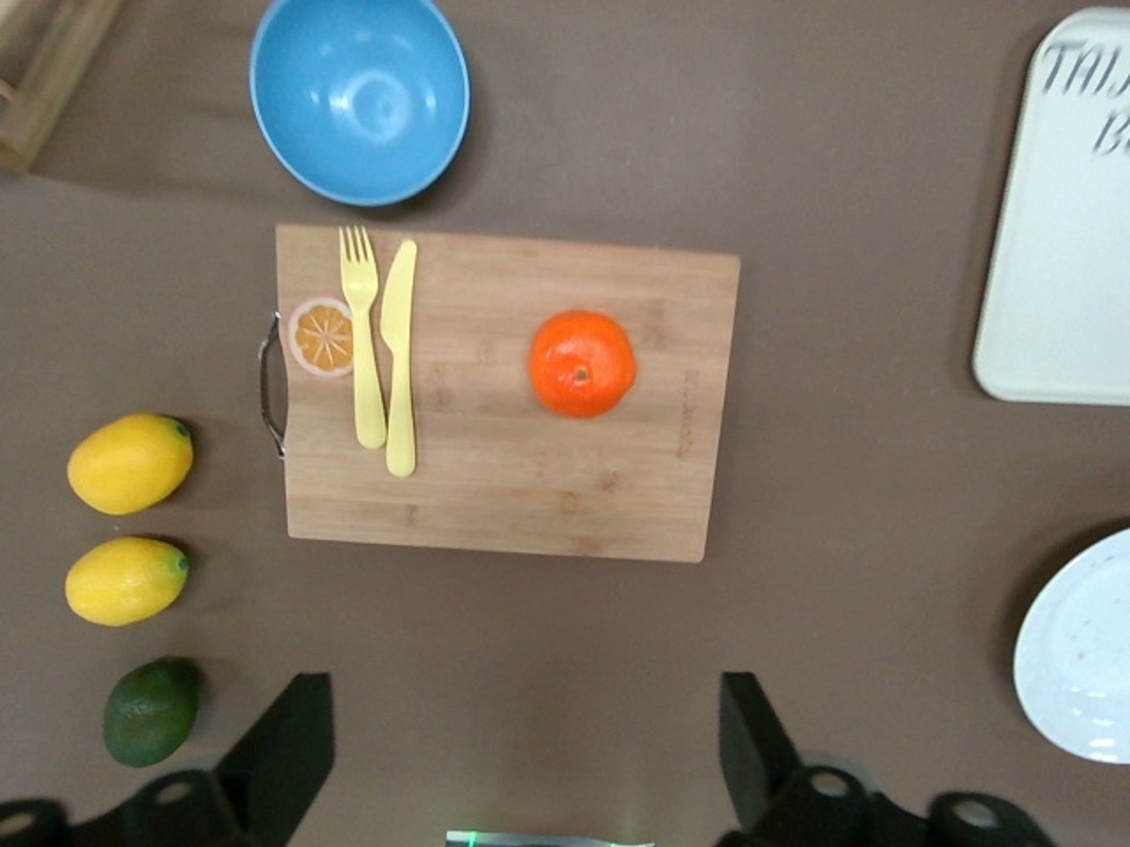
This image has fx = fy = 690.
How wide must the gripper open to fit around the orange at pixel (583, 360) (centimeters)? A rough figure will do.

7cm.

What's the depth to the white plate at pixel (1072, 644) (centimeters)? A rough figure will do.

58cm.

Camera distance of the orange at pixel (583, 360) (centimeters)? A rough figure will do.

45cm.

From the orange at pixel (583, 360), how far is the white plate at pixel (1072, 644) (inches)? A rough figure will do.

19in.

